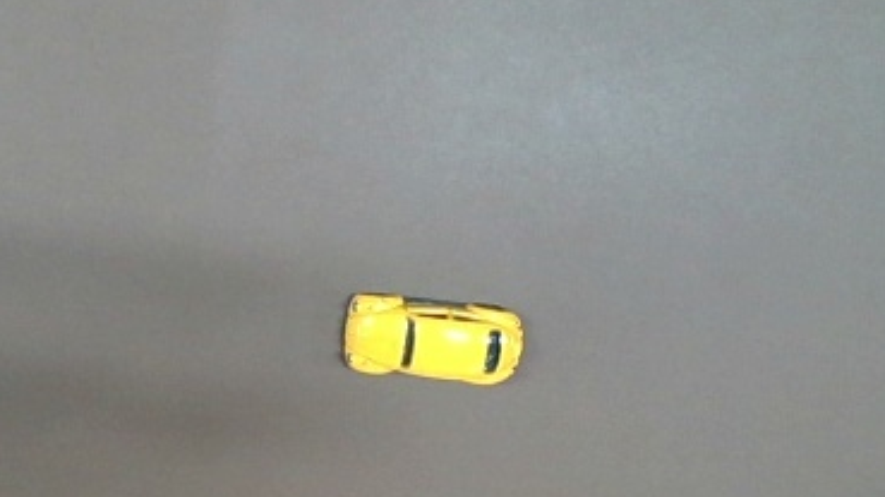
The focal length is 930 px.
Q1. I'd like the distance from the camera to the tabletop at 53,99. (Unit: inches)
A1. 21.8 inches or so.

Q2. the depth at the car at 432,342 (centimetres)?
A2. I'd say 52.4 centimetres.

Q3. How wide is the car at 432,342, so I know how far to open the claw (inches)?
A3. That'd be about 1.7 inches.

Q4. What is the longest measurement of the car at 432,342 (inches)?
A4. 4.1 inches or so.

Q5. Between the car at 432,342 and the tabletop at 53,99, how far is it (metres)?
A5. Approximately 0.268 metres.

